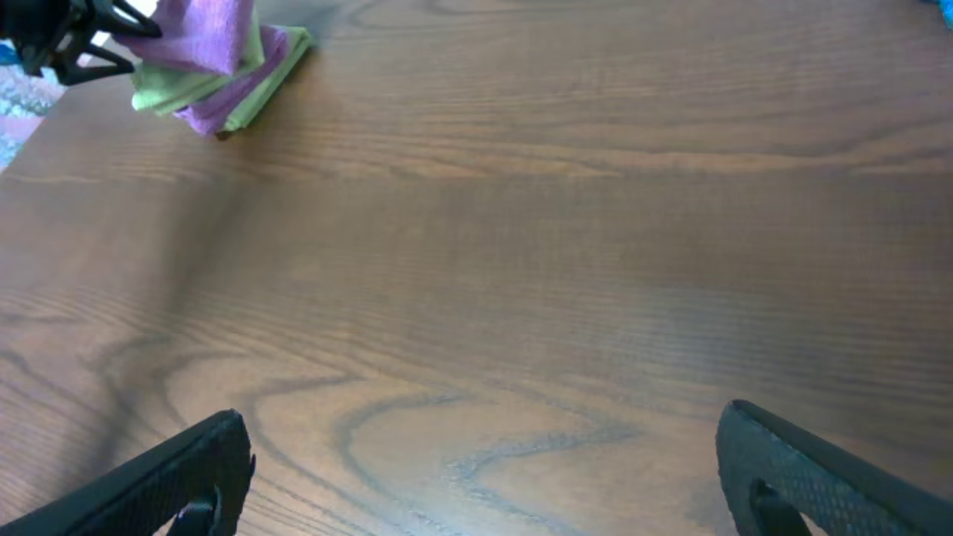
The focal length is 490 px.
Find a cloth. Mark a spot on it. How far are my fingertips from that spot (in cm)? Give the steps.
Where the fingertips would meet: at (471, 443), depth ≈ 9.5 cm
Cloth: at (206, 24), depth ≈ 50.8 cm
Forward = object depth − fingertip depth = 50.8 − 9.5 = 41.3 cm
Right of the fingertips ≈ -28.2 cm
Down from the fingertips ≈ -29.1 cm
Total distance = √(forward² + right² + down²) = √(41.3² + (-28.2)² + (-29.1)²) = 57.9 cm
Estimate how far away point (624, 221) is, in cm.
33.7
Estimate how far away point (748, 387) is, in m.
0.26
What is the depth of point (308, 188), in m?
0.48
